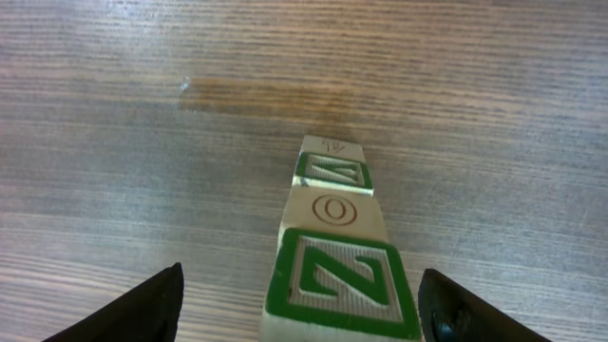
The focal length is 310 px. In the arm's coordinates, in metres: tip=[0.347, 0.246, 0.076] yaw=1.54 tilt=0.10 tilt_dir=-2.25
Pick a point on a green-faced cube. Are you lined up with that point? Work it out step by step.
Green-faced cube: pixel (338, 299)
Where the gripper would land: (314, 176)
Error right in the image ~ 0.009 m
Error up in the image ~ 0.019 m, ignoring height (the point only appears below the landing spot because of the viewpoint)
Image right, in the arm's axes = (cos(yaw), sin(yaw)) = (cos(1.54), sin(1.54)) = (0.031, 1.000)
Image up, in the arm's axes = (-sin(yaw), cos(yaw)) = (-1.000, 0.031)
Move = error right * image right + error up * image up = 0.009 * (0.031, 1.000) + 0.019 * (-1.000, 0.031) = (-0.019, 0.010) m
Goal = tip + move = (0.347, 0.246) + (-0.019, 0.010) = (0.328, 0.256) m
Distance to move = sqrt((-0.019)**2 + 0.010**2) = 0.021 m
Lined up (within 0.02 m)? 0.021 >= 0.02, so no
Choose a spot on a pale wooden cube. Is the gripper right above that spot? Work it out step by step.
Pale wooden cube: pixel (319, 145)
Where the gripper would land: (314, 176)
Error right in the image ~ 0.002 m
Error up in the image ~ 0.023 m
Image right, in the arm's axes = (cos(yaw), sin(yaw)) = (cos(1.54), sin(1.54)) = (0.031, 1.000)
Image up, in the arm's axes = (-sin(yaw), cos(yaw)) = (-1.000, 0.031)
Move = error right * image right + error up * image up = 0.002 * (0.031, 1.000) + 0.023 * (-1.000, 0.031) = (-0.023, 0.003) m
Goal = tip + move = (0.347, 0.246) + (-0.023, 0.003) = (0.324, 0.249) m
Distance to move = sqrt((-0.023)**2 + 0.003**2) = 0.023 m
Lined up (within 0.02 m)? 0.023 >= 0.02, so no
